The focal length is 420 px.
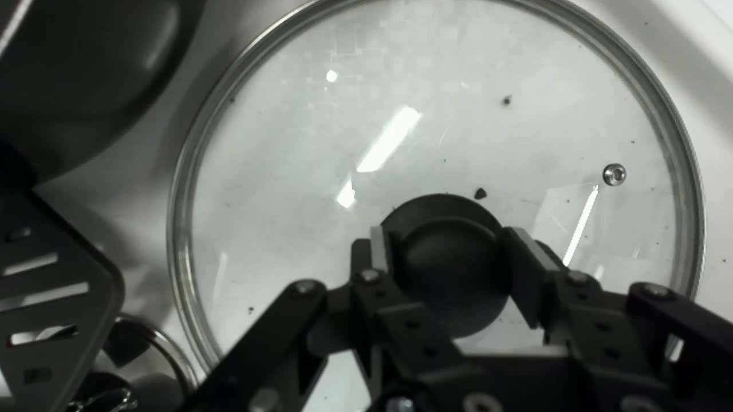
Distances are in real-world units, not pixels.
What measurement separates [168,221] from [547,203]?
190 mm

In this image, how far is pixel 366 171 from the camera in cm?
21.0

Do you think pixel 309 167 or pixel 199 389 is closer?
pixel 199 389

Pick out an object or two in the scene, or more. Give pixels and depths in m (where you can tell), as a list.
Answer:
- slotted spatula [51,292]: 0.193 m
- glass lid [287,149]

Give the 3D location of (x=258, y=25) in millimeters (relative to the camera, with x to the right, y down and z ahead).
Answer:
(-53, -89, 207)

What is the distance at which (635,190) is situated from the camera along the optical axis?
202mm

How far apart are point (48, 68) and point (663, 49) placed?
0.790 feet

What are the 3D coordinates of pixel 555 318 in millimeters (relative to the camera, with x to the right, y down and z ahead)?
(56, 33, 124)

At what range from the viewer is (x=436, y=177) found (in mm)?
209

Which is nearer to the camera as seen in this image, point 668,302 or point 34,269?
point 668,302

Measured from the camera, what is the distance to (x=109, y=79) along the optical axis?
5.93 inches

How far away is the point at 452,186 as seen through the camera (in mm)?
209

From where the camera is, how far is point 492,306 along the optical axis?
156mm

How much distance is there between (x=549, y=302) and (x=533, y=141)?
99 mm

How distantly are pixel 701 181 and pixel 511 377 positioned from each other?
17.0 cm

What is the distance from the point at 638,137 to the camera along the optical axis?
199mm

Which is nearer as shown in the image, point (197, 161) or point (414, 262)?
point (414, 262)

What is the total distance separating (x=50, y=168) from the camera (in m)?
0.175
